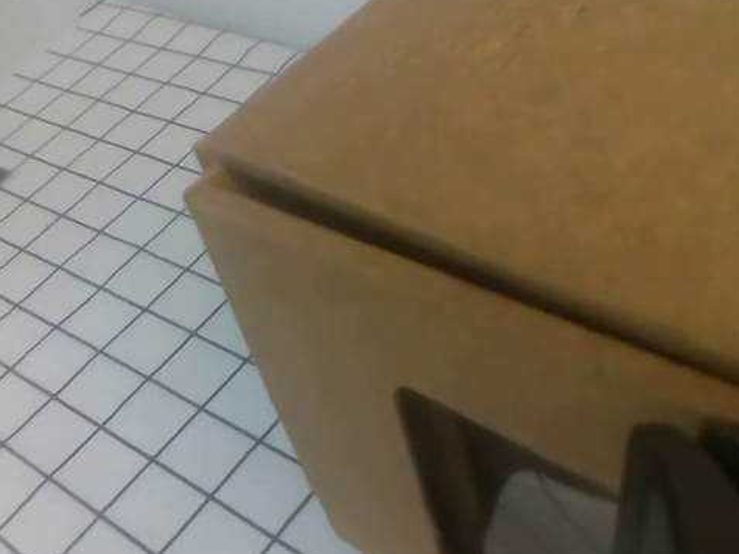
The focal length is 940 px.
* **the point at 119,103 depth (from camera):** 0.82 m.
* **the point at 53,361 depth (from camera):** 0.60 m.
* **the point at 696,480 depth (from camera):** 0.10 m.
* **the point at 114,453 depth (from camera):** 0.53 m.
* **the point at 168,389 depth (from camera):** 0.55 m.
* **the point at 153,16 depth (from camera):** 0.92 m.
